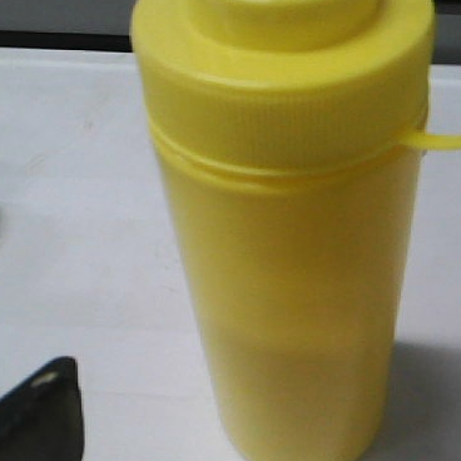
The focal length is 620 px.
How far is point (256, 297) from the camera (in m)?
0.149
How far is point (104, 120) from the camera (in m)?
0.382
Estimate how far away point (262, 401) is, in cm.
18.7
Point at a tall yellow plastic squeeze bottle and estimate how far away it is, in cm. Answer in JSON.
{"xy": [283, 54], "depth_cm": 11.2}
